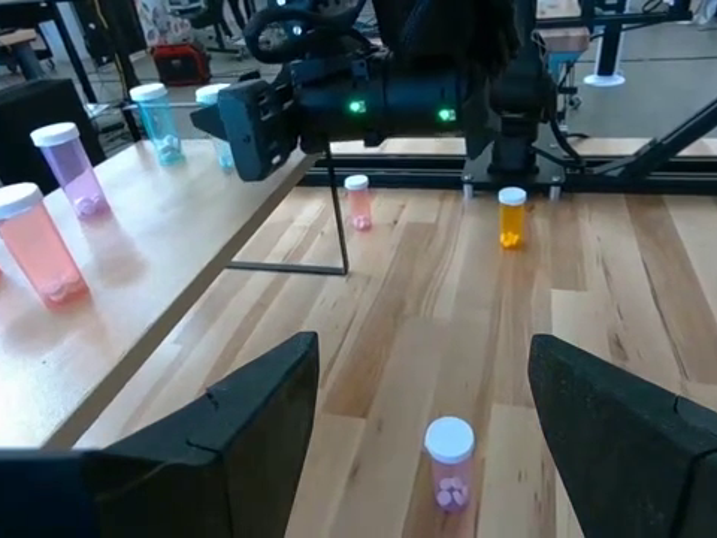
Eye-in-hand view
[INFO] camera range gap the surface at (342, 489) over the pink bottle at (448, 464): 55 millimetres
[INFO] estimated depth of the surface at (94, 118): 3425 millimetres
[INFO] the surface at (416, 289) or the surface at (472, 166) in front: The surface at (416, 289)
